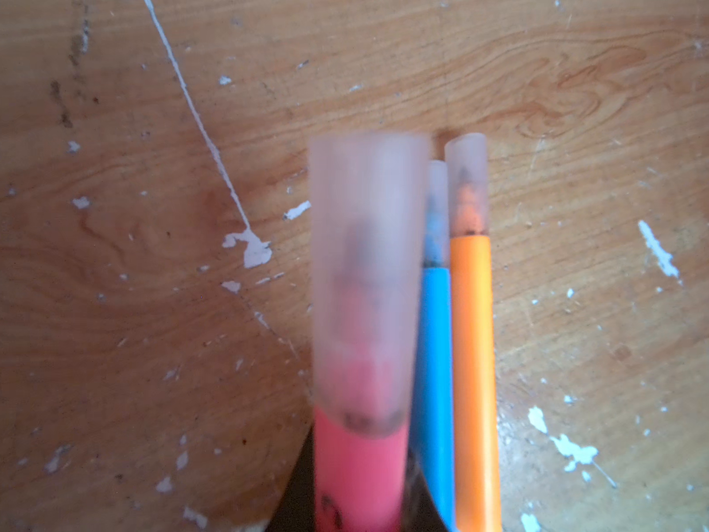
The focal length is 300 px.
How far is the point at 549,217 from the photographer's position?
0.417 ft

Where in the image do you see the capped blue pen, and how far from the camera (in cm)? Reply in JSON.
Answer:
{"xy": [434, 359], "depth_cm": 10.1}

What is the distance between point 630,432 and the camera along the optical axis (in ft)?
0.414

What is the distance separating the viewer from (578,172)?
13.1cm

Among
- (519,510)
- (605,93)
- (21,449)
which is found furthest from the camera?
(605,93)

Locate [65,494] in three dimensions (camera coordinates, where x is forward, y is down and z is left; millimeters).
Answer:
(92, 65, 88)

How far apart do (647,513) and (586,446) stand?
0.036 m

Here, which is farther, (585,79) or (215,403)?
(585,79)

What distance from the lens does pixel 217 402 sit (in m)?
0.101

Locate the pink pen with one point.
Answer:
(356, 470)

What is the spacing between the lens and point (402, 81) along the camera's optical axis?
0.393 ft

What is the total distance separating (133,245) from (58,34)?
7.4 cm

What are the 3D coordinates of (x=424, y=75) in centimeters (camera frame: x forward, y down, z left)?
(12.2, -7.4, -2.9)

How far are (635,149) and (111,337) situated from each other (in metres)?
0.224

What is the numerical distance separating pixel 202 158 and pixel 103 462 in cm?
9.7

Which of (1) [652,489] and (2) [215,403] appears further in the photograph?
(1) [652,489]

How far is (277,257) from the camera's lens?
0.107 m

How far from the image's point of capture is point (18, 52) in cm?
9.7

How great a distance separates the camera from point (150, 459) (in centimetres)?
9.6
